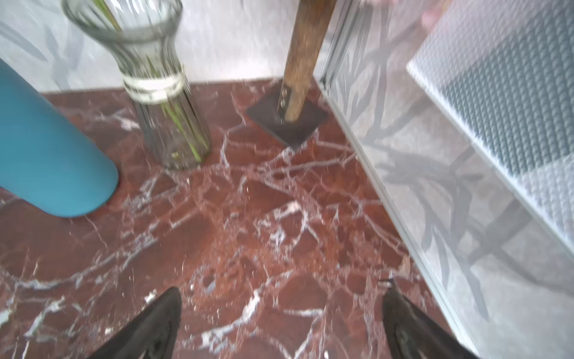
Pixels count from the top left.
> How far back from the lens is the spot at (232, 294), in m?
Maybe 0.284 m.
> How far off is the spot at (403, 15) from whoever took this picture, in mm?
374 mm from the camera.
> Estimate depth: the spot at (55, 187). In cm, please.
23.6 cm.
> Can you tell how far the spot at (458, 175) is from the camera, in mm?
Roughly 335 mm.
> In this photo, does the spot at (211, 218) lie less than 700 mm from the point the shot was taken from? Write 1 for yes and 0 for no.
1
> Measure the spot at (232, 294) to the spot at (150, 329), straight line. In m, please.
It's about 0.234 m.
